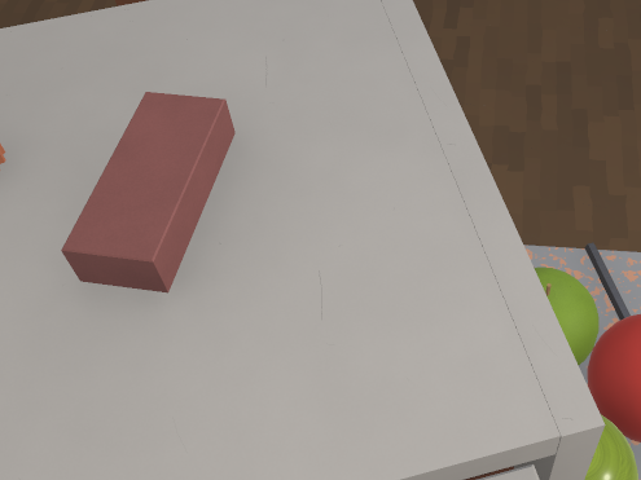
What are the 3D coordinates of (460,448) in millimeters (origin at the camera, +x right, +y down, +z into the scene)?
(41, 61, 232)

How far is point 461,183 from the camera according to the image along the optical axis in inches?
11.52

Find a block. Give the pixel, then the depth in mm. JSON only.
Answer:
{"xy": [152, 193], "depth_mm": 282}

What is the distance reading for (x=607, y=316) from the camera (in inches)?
22.13

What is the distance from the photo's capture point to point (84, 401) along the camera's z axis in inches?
10.12

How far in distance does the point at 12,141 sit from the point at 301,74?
11.8cm

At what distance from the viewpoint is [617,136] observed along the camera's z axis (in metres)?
1.89

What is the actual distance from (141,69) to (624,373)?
1.041 ft

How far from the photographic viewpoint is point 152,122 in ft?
1.00

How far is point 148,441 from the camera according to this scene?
0.25 metres

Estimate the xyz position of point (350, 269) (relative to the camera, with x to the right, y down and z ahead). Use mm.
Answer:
(10, 10, 275)

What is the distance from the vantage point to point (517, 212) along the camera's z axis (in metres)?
1.78

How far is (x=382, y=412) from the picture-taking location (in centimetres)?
24.2
